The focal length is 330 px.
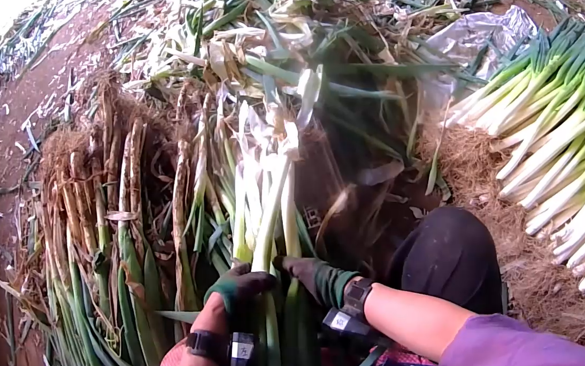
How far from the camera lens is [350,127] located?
0.979 m

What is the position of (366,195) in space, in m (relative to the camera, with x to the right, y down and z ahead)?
(0.220, 0.036, 0.959)

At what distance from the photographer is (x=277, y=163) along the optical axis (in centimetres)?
72.8

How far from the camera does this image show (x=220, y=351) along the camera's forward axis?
1.256 ft

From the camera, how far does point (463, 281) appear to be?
0.412 meters

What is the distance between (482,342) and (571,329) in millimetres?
599

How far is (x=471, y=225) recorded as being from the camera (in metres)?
0.449

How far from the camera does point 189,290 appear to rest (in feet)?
2.181

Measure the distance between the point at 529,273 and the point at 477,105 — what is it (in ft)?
1.747

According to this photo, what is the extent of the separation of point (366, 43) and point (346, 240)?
0.654m

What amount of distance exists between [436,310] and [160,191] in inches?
26.27

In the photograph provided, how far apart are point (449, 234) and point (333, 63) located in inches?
28.01

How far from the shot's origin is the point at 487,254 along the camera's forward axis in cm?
43.0

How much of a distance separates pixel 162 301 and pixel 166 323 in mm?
49

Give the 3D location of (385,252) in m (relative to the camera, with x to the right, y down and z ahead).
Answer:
(0.226, 0.173, 0.775)

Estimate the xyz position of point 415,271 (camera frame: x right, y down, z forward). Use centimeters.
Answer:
(19.2, 14.3, 48.5)

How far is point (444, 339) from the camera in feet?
1.123

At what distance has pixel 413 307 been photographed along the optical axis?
1.304 feet
